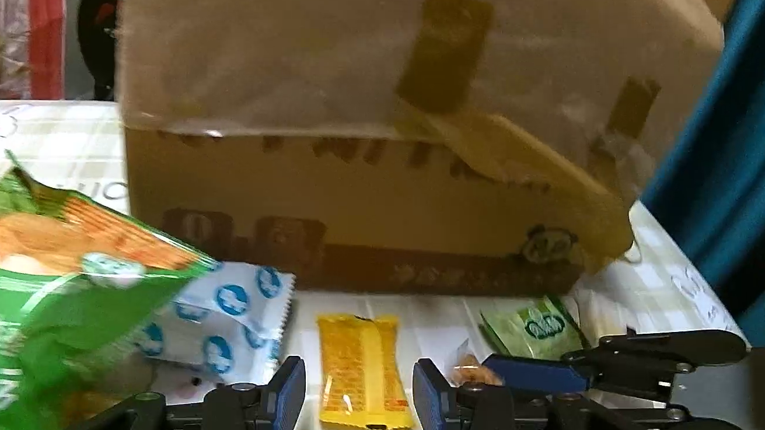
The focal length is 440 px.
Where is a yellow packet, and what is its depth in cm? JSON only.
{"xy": [360, 392], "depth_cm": 20.3}
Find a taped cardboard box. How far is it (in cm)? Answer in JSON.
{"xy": [380, 79], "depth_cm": 16.4}
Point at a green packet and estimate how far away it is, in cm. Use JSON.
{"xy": [542, 329], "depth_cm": 27.0}
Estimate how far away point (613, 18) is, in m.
0.152
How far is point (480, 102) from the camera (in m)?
0.179
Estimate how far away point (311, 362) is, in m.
0.211
